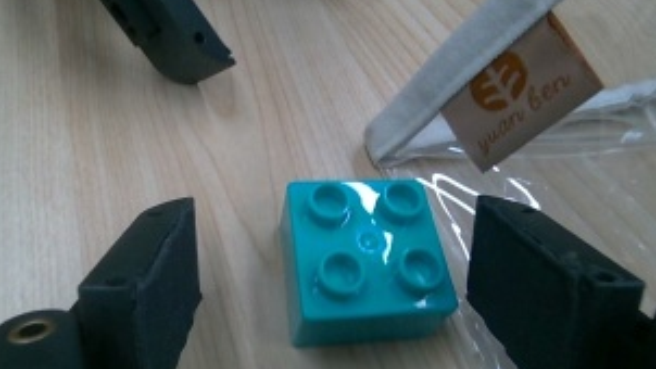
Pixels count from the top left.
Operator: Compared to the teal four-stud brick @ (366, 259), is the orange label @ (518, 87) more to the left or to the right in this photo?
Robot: right
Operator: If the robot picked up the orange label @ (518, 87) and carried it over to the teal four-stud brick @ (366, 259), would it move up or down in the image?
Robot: down
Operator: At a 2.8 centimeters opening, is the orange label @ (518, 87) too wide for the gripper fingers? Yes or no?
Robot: no
